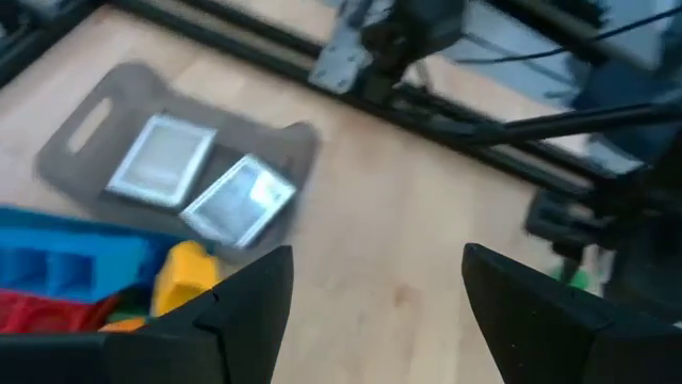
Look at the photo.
Say the move that gets the fingers lined up with the grey flat tray at x=129, y=97. I need it in centimeters.
21.8 to the left, then 3.2 up
